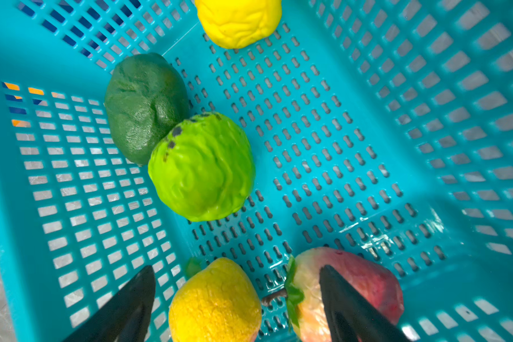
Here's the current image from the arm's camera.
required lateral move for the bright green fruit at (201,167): Left.
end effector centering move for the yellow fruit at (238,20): 0.1 centimeters left / 11.4 centimeters up.
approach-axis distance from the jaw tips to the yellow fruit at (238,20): 10.1 centimeters.
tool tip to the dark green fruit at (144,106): 12.4 centimeters.
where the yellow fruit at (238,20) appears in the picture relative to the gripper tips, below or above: Above.
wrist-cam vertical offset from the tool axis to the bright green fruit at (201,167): 3.4 centimeters up.
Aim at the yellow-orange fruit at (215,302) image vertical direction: Down.
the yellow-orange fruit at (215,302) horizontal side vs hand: Left.
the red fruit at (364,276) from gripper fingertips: 7.4 centimeters.
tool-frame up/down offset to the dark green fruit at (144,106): 6.3 centimeters up.
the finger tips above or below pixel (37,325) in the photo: Above.
